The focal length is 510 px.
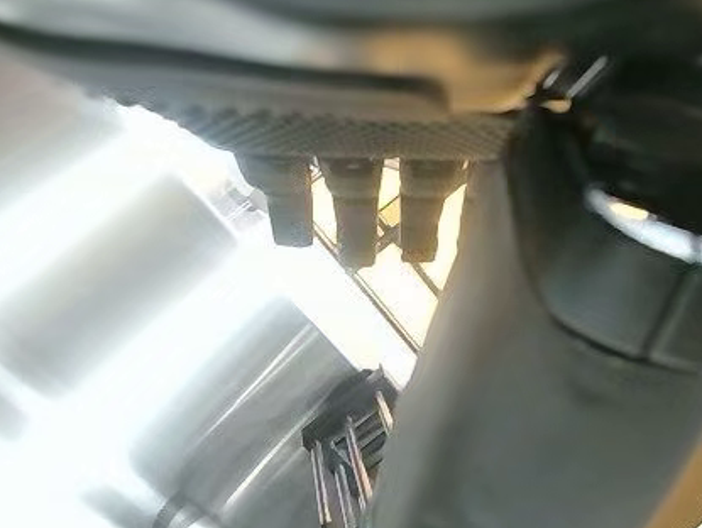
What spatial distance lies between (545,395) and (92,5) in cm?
6.0

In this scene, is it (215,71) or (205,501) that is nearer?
(215,71)

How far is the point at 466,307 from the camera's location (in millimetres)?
60

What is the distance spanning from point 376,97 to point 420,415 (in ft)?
0.14

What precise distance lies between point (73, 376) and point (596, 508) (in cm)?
46.2

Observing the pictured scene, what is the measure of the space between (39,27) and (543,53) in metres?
0.05

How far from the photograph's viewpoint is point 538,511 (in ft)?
0.20

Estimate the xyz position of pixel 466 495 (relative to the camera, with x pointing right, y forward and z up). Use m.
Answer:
(0.015, 0.065, -0.031)

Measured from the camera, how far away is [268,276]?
0.42 meters

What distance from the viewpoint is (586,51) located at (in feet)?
0.16

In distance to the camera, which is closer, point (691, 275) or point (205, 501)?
point (691, 275)

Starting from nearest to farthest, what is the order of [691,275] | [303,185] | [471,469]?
1. [691,275]
2. [471,469]
3. [303,185]

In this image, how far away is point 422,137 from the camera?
0.07 m

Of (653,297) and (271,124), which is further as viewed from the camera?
(271,124)

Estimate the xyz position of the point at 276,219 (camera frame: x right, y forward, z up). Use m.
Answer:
(-0.020, 0.149, 0.012)

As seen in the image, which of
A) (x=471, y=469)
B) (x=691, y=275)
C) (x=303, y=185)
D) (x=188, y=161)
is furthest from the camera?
(x=188, y=161)

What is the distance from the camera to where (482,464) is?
0.205ft

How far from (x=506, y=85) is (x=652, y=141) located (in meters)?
0.02

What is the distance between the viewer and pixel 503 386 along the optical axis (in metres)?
0.06

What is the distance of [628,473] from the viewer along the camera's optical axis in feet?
0.19

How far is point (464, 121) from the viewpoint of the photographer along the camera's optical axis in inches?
2.62

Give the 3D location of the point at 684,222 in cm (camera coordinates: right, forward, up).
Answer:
(3.7, 5.3, 0.5)
